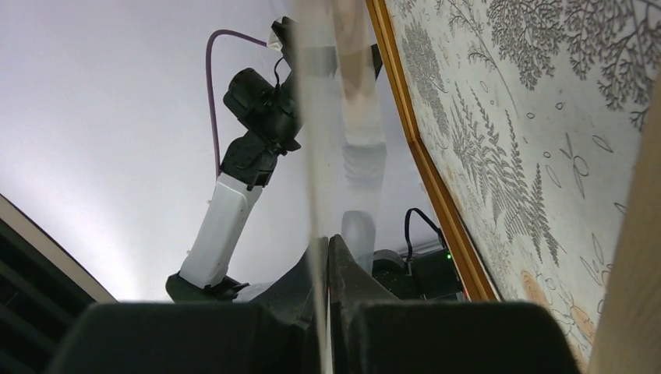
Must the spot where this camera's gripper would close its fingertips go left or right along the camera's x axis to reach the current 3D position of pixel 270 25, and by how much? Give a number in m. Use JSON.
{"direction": "left", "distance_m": 0.109}

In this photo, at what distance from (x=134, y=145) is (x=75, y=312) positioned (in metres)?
1.723

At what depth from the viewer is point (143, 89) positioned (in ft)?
2.095

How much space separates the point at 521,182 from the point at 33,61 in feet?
2.682

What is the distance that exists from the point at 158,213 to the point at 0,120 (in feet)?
1.135

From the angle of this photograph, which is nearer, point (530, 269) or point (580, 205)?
point (580, 205)

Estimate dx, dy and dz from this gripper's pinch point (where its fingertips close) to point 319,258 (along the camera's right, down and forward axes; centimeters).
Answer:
(-0.3, 0.2, -4.6)

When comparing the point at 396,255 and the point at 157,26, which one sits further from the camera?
the point at 157,26

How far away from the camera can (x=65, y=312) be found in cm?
180.3

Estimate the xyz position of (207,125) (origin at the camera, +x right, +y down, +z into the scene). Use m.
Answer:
(-0.254, -0.131, 0.680)

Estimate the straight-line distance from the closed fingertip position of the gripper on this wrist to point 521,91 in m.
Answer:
0.093

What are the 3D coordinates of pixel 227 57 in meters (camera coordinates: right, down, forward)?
(-0.193, -0.242, 0.608)

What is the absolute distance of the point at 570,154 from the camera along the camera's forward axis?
0.344ft

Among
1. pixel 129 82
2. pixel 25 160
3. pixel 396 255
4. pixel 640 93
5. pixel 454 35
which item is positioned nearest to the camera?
pixel 640 93

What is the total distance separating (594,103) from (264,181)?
476 millimetres

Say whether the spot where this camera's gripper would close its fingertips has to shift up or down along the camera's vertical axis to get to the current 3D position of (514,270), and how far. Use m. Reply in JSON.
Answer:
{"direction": "down", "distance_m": 0.035}

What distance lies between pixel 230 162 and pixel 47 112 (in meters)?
0.464

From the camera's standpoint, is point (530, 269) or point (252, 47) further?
point (252, 47)

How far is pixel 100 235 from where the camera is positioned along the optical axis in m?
0.838

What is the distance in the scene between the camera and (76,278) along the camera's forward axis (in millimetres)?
1881

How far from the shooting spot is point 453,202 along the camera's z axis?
400 millimetres

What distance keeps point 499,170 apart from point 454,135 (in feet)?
0.296

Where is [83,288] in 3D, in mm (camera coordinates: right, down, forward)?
(-1439, 562, 1914)

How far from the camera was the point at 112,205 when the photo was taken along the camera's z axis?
78.7 cm

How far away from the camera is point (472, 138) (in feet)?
0.698

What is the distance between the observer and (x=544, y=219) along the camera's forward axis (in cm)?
14.4

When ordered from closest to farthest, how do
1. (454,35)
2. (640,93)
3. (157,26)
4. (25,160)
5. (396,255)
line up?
(640,93) < (454,35) < (396,255) < (157,26) < (25,160)
